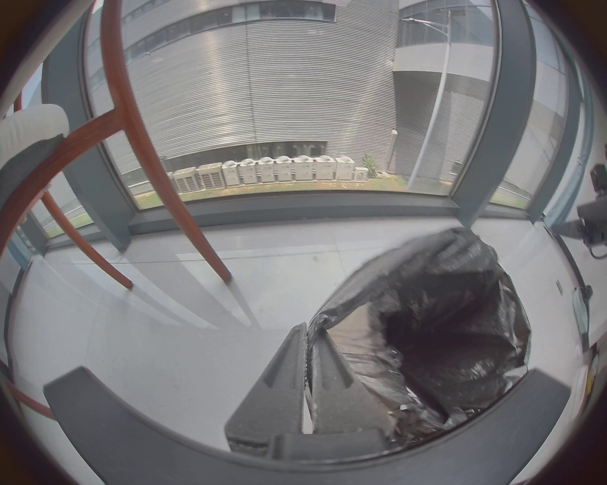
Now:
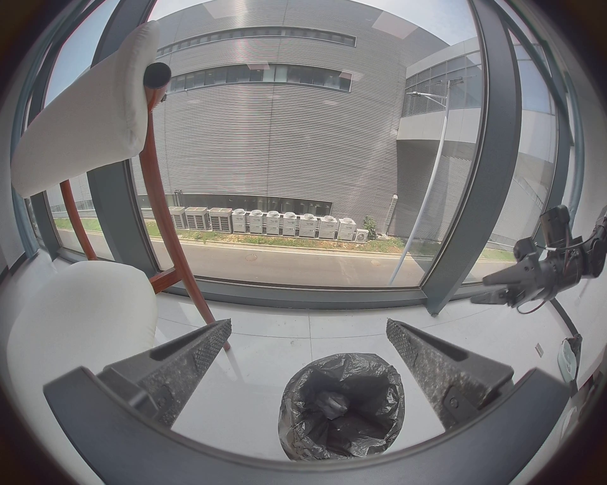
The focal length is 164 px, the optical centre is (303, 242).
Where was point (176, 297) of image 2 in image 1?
[161, 235]
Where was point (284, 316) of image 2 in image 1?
[299, 229]
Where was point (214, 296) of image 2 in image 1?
[208, 219]
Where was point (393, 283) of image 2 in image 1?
[422, 188]
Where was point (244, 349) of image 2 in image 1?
[252, 276]
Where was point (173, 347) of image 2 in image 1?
on the gripper
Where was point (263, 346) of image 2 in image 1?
[277, 267]
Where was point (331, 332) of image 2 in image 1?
[362, 242]
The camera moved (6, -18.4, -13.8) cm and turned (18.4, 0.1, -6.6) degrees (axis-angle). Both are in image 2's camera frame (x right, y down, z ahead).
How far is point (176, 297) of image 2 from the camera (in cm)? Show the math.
In image 1: (161, 235)
Lens distortion: too large to triangulate
Estimated depth ≈ 61.5 cm
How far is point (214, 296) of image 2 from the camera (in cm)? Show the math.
In image 1: (208, 219)
Lens distortion: too large to triangulate
Estimated depth ≈ 63.4 cm
